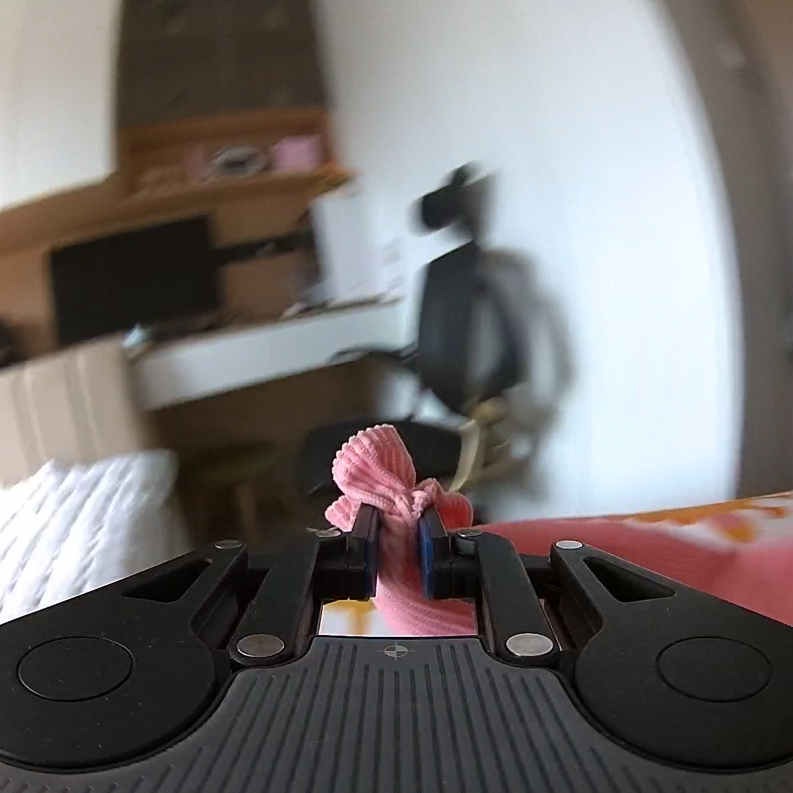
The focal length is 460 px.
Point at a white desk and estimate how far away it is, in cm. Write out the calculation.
Location: (271, 366)
Endpoints: (270, 323), (283, 377)
Apparent size = sqrt((283 - 270)**2 + (377 - 323)**2) = 56 px
Real size ~ 17.4 cm
Depth = focal length * real size / apparent size = 460 * 17.4 / 56 = 142.9 cm
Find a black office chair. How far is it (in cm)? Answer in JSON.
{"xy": [473, 342], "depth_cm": 97.5}
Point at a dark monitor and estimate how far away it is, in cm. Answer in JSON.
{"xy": [131, 281], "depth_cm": 147.7}
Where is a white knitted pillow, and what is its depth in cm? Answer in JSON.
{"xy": [58, 525], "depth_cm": 66.9}
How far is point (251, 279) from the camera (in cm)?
178.7
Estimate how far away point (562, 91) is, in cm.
76.9
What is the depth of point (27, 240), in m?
1.280
